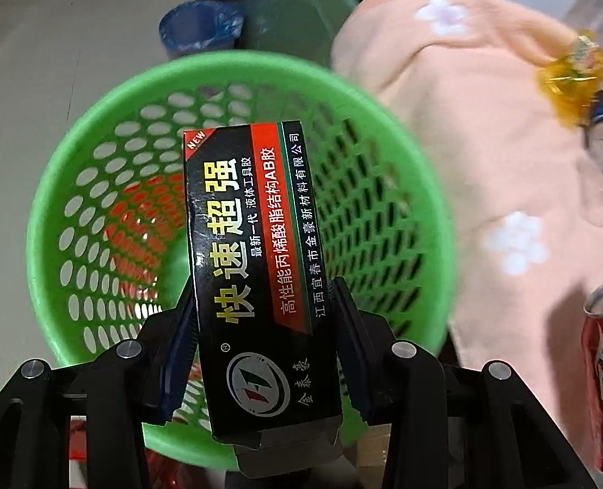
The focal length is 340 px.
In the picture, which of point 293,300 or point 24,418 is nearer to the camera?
point 24,418

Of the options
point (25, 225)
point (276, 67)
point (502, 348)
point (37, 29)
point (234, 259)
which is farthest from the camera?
point (37, 29)

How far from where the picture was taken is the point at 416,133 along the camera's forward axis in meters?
0.23

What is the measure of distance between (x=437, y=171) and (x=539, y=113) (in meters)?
0.12

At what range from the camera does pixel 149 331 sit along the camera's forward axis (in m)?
0.09

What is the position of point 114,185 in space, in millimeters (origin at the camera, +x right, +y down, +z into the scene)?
(-143, -43, 227)

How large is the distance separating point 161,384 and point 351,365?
0.05m

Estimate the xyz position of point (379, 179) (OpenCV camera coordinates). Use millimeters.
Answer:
(59, -48, 247)

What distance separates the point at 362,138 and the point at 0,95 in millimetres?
1460

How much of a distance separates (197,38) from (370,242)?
3.242ft

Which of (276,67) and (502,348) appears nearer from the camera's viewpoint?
(502,348)

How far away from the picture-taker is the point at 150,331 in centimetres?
8.6

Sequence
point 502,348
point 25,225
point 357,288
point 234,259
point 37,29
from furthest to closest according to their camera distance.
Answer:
point 37,29, point 25,225, point 357,288, point 502,348, point 234,259

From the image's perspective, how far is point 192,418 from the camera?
0.575 feet

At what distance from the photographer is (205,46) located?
0.77 metres

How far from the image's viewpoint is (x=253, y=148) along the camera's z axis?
0.351 feet

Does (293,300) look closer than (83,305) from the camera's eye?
Yes

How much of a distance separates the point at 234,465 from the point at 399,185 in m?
0.21

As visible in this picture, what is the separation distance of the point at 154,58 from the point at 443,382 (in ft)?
4.29

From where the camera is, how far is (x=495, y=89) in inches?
8.05

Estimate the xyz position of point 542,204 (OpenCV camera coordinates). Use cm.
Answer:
(16.6, -2.1, 18.5)

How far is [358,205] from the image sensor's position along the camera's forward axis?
11.20 inches

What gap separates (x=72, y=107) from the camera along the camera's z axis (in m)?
0.90
